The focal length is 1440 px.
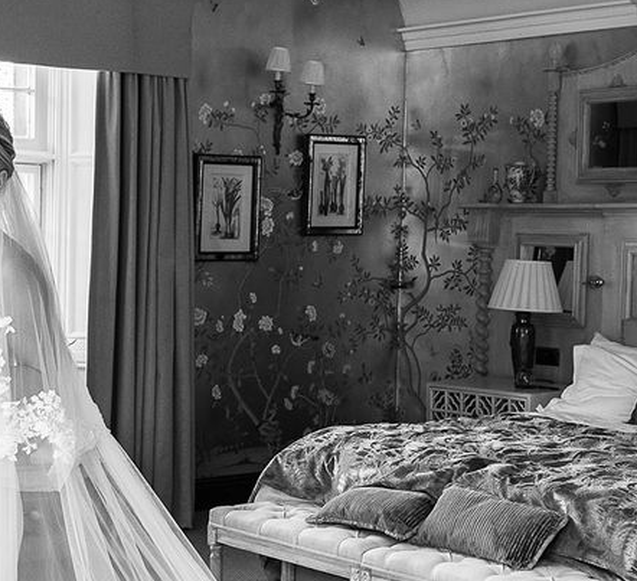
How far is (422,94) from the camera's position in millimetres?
8540

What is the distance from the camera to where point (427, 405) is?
27.2 ft

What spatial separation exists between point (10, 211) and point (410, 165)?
5556 mm

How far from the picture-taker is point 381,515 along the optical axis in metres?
5.02

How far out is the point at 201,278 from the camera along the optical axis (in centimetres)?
766

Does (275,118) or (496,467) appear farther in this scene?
(275,118)

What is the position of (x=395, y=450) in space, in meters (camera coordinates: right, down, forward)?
(0.30, 0.61, 5.57)

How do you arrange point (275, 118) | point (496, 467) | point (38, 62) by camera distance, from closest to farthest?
point (496, 467), point (38, 62), point (275, 118)

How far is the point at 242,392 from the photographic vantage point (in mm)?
7922

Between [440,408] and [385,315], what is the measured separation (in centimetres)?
99

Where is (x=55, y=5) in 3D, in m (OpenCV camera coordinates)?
(-1.23, -1.34, 6.69)

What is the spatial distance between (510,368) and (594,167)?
1.25 meters

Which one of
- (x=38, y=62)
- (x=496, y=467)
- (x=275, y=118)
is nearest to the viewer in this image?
(x=496, y=467)

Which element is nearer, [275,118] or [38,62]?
[38,62]

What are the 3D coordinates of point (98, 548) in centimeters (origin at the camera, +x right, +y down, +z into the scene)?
(-47, 55, 307)

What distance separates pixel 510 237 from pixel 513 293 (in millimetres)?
600

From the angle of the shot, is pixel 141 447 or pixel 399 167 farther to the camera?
pixel 399 167

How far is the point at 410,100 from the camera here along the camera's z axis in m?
8.60

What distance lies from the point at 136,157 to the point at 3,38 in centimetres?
91

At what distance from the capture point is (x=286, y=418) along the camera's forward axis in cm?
816

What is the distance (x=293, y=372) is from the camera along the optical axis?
8174 millimetres

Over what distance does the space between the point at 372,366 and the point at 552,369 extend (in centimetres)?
121

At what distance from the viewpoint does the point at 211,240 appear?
302 inches
